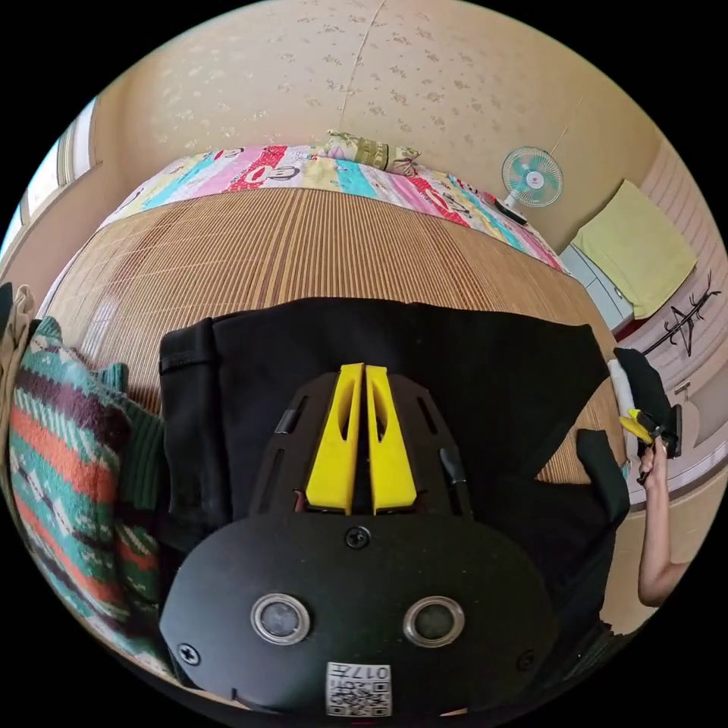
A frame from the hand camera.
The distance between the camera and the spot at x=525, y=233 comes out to 35.4 in.
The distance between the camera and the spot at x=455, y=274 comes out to 17.3 in.
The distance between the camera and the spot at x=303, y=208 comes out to 16.7 in.
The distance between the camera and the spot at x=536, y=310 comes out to 19.2 in.
